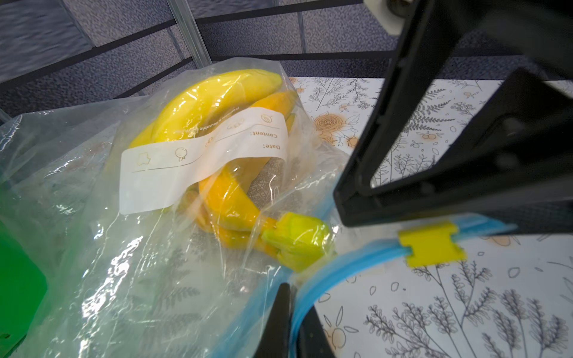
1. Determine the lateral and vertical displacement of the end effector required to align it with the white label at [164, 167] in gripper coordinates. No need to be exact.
Move 90 mm left and 29 mm up.
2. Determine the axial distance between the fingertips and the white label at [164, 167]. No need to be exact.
70 mm or so.
